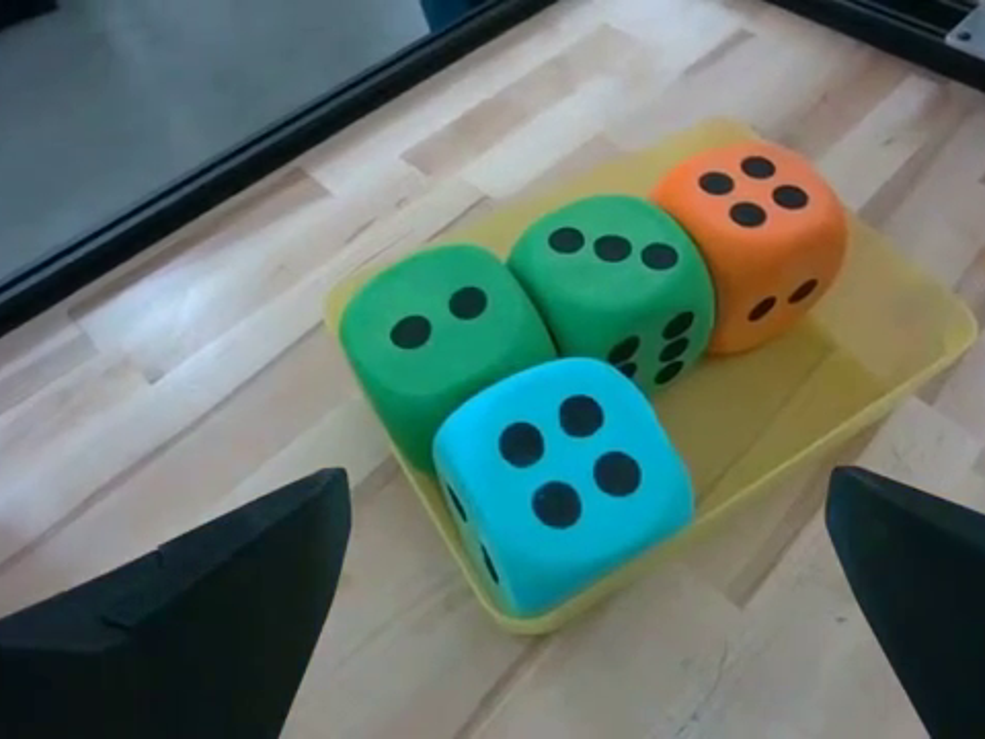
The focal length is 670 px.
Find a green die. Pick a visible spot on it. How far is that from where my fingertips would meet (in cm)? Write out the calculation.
Where the fingertips would meet: at (595, 491), depth: about 11.0 cm
Green die: at (442, 329), depth: about 27.8 cm
Ahead = object depth - fingertip depth = 27.8 - 11.0 = 16.8 cm
Right of the fingertips: about -4.8 cm
Down from the fingertips: about -3.8 cm
Total distance = sqrt(ahead^2 + right^2 + down^2) = sqrt(16.8^2 + (-4.8)^2 + (-3.8)^2) = 17.9 cm
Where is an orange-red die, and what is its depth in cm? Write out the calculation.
Position in the image: (743, 193)
Opposite edges: (727, 148), (792, 323)
Size in pixels = sqrt((792 - 727)^2 + (323 - 148)^2) = 187 px
Actual size: about 9.7 cm
Depth = focal length * actual size / size in pixels = 670 * 9.7 / 187 = 34.8 cm
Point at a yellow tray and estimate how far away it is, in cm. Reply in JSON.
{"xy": [766, 407], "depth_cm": 34.9}
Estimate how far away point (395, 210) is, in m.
0.435
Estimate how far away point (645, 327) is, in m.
0.290
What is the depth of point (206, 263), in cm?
41.3
